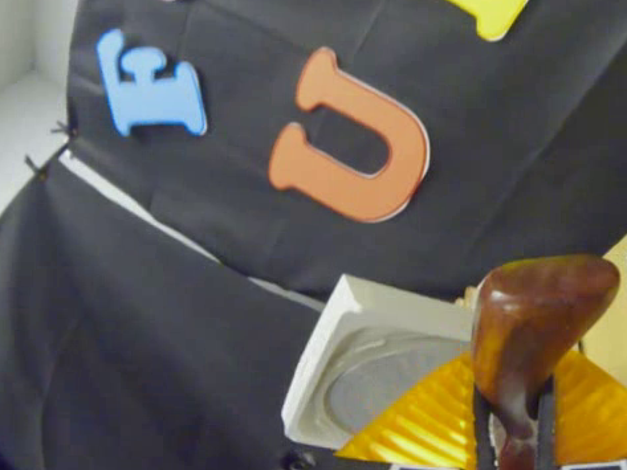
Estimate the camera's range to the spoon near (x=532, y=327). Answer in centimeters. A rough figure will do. The camera is 8 centimeters from the spoon near (x=532, y=327).
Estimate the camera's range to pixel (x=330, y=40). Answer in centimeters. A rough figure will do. The camera is 67 centimeters from pixel (x=330, y=40).
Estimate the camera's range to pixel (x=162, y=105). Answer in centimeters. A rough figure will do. The camera is 90 centimeters from pixel (x=162, y=105).
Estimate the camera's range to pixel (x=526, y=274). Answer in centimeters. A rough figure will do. The camera is 8 centimeters from pixel (x=526, y=274).
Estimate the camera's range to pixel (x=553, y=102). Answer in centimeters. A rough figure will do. The camera is 55 centimeters from pixel (x=553, y=102).
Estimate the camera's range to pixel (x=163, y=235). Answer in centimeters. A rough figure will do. The camera is 89 centimeters from pixel (x=163, y=235).
